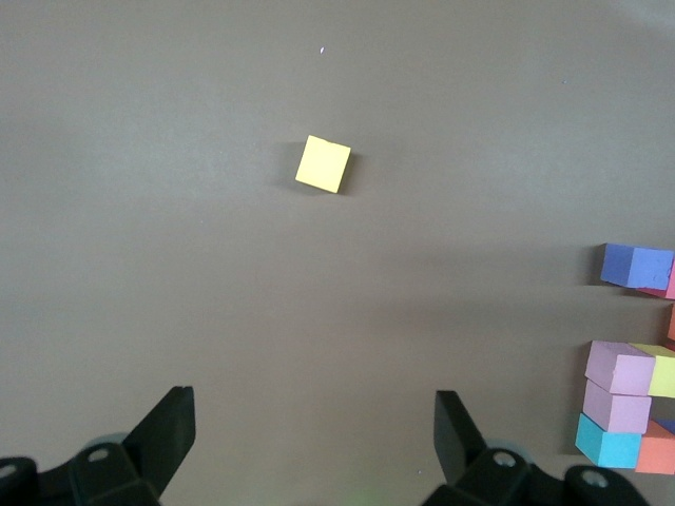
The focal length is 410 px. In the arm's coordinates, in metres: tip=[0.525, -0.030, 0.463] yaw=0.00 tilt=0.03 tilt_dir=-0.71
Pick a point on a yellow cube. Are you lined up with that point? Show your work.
Yellow cube: at (324, 158)
Where the gripper would land: (327, 265)
Offset right in the image: about 0.000 m
Offset up in the image: about 0.153 m
Image right, in the arm's axes = (cos(yaw), sin(yaw)) = (cos(0.00), sin(0.00)) = (1.000, 0.000)
Image up, in the arm's axes = (-sin(yaw), cos(yaw)) = (0.000, 1.000)
Move = offset right * image right + offset up * image up = 0.000 * (1.000, 0.000) + 0.153 * (0.000, 1.000) = (0.000, 0.153) m
Goal = tip + move = (0.525, -0.030) + (0.000, 0.153) = (0.525, 0.123) m
Length of the move = sqrt(0.000^2 + 0.153^2) = 0.153 m
Lined up (within 0.02 m)? 0.153 >= 0.02, so no
